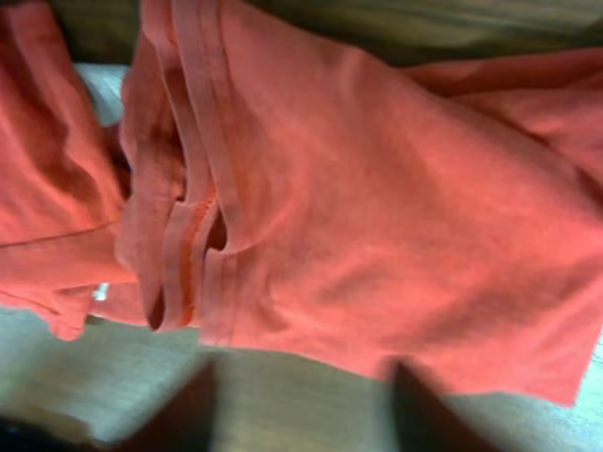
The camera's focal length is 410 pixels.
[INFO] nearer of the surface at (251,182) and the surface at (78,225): surface at (251,182)
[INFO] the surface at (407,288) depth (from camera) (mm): 178
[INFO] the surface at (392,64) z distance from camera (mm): 166
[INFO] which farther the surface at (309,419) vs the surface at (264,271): surface at (309,419)
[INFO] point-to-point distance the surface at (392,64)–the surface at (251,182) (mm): 75
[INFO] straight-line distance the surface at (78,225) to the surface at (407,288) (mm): 165
